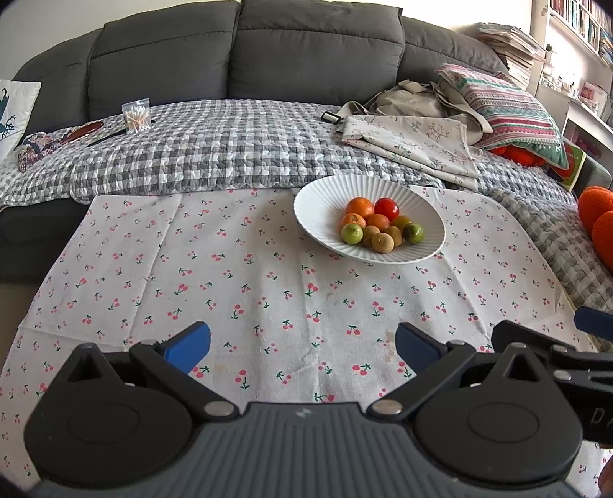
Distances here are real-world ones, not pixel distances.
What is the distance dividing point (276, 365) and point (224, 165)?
0.359 m

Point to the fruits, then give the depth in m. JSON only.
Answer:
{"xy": [377, 226], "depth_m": 0.381}

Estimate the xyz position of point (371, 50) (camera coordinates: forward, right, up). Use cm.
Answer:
(76.9, 23.4, 70.7)

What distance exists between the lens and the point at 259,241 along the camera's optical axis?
386mm

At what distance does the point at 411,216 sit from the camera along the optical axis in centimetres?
41.6

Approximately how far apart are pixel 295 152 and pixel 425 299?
34.4 centimetres

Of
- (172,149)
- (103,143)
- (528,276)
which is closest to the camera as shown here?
(528,276)

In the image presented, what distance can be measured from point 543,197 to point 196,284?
83.0 centimetres

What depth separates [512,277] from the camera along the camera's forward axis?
1.153 ft

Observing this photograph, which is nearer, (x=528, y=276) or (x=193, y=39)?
(x=528, y=276)

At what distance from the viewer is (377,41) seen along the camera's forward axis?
758 millimetres

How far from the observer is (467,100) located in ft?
2.036

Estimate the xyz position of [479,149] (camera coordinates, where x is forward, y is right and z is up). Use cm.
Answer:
(57.7, 44.1, 27.0)

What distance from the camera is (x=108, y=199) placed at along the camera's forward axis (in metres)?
0.430

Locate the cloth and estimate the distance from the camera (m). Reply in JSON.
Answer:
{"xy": [192, 268], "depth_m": 0.344}

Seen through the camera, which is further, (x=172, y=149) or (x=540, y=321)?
(x=172, y=149)

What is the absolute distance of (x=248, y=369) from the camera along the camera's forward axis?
0.823 feet

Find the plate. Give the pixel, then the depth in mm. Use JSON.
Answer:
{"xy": [318, 199], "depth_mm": 426}

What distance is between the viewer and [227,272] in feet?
1.124

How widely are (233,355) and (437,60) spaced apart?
3.786 ft
